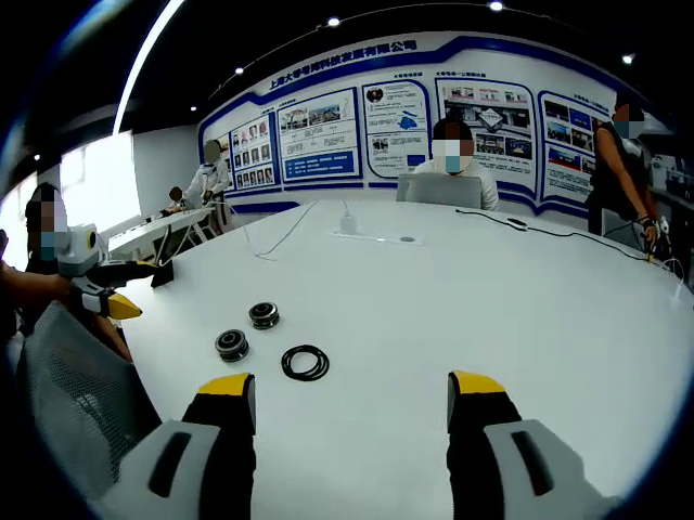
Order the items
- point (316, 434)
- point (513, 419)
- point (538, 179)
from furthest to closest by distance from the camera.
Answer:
point (538, 179), point (316, 434), point (513, 419)

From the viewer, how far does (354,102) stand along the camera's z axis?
1956mm

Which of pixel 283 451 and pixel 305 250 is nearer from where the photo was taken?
pixel 283 451

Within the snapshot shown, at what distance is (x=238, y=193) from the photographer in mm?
3346

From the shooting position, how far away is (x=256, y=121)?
2.583 m

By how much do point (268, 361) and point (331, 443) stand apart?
124mm

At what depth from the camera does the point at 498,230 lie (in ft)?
2.102

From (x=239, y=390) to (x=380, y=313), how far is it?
249 millimetres

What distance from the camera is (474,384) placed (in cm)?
7.5

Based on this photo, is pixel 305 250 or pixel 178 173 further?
pixel 178 173

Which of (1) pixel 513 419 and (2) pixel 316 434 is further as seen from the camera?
(2) pixel 316 434

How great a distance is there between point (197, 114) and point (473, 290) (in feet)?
16.144

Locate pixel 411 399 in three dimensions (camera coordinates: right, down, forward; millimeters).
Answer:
(55, 120, 181)

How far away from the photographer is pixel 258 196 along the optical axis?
10.388 ft

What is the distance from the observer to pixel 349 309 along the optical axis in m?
0.323

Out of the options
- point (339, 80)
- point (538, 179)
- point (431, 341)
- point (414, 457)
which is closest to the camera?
point (414, 457)

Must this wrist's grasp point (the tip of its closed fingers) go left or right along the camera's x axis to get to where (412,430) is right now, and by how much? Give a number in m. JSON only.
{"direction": "right", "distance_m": 0.047}

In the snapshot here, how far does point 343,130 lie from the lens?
216.6 cm

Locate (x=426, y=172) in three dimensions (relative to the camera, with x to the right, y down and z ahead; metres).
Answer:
(0.390, -0.496, 1.074)

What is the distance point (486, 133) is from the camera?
1.541 metres

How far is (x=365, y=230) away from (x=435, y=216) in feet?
1.070

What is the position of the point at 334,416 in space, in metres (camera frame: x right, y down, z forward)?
(-0.015, 0.130, 0.171)

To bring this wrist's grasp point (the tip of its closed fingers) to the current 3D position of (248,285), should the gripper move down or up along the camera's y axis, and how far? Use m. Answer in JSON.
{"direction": "up", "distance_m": 0.029}

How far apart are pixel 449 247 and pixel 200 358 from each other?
0.540 metres

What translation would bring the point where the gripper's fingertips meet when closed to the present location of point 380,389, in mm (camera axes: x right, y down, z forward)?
(23, 54, 71)

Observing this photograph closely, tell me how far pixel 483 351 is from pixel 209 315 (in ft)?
1.291

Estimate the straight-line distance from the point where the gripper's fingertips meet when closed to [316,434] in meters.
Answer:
0.090
